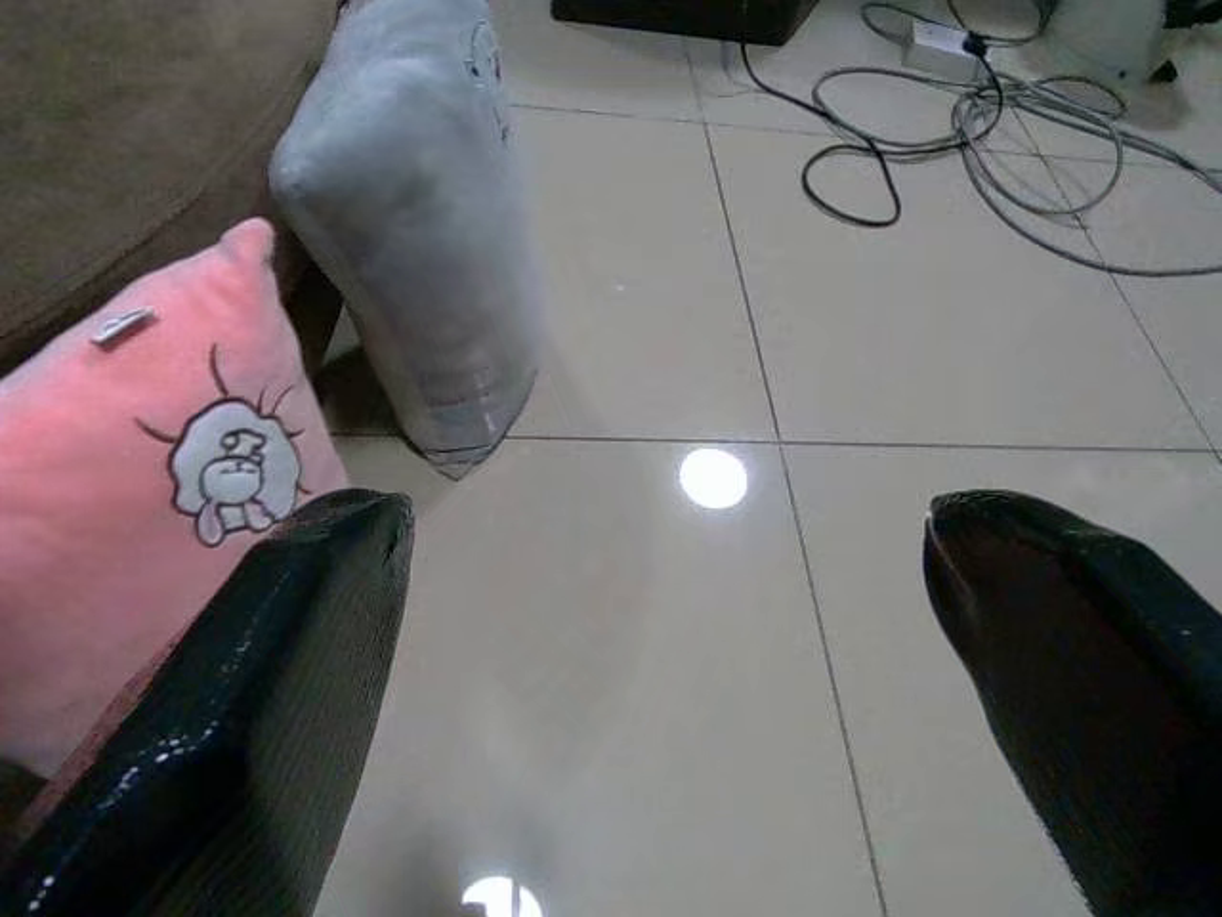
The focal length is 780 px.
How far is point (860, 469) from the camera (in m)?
0.83
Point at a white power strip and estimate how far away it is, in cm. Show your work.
Location: (936, 52)
Endpoints: (904, 42), (980, 61)
Size in pixels = sqrt((980 - 904)^2 + (61 - 42)^2) = 78 px
Physical size ≈ 12.8 cm
Distance = focal length * physical size / size in pixels = 780 * 12.8 / 78 = 128.0 cm
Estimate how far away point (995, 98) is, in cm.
127.4
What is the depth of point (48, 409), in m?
0.32
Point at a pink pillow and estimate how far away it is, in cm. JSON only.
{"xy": [163, 434], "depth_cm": 35.1}
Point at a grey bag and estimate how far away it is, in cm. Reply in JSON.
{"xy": [396, 180], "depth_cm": 46.4}
